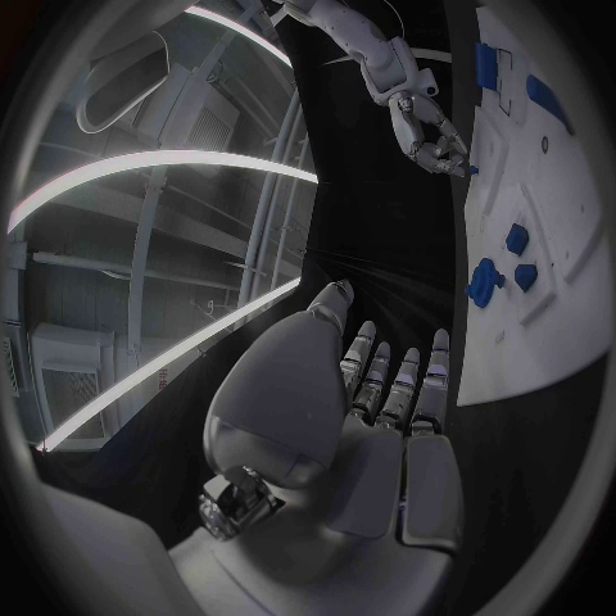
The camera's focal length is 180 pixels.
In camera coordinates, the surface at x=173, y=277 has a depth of 1.79 meters.
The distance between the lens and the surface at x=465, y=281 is 0.21 meters.
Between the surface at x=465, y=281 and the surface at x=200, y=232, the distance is 2.36 meters.
